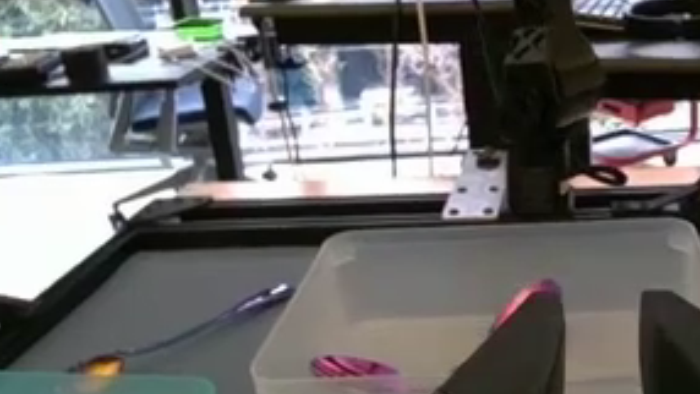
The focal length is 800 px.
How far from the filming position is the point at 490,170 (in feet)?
2.588

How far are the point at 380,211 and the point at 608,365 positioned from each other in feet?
1.051

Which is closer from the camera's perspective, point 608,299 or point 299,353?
point 299,353

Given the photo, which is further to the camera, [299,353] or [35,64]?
[35,64]

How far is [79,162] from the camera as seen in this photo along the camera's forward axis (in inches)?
145.19

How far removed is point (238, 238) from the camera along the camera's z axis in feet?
2.460

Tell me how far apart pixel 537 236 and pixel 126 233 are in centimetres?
39.6

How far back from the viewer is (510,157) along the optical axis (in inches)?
27.48

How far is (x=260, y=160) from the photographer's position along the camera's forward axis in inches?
106.04

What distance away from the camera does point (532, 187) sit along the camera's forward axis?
691 millimetres

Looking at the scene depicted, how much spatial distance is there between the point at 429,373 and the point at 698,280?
181mm

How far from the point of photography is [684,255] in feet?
1.662

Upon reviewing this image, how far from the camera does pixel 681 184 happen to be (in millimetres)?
684

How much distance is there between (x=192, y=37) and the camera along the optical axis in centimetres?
241.5

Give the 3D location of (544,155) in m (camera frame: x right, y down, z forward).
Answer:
(0.171, -0.037, 0.681)

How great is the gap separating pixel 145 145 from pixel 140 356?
2.557 meters

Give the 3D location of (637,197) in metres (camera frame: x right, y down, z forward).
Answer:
(0.262, 0.000, 0.690)

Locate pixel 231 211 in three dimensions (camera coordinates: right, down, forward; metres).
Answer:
(-0.108, 0.014, 0.803)

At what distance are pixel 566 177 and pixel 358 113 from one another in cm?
253.7

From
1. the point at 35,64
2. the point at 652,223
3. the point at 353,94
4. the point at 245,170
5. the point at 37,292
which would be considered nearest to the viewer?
the point at 652,223

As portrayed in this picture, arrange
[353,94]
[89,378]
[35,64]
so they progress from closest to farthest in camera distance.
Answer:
1. [89,378]
2. [35,64]
3. [353,94]

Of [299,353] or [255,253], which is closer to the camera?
[299,353]

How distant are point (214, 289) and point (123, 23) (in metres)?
2.491
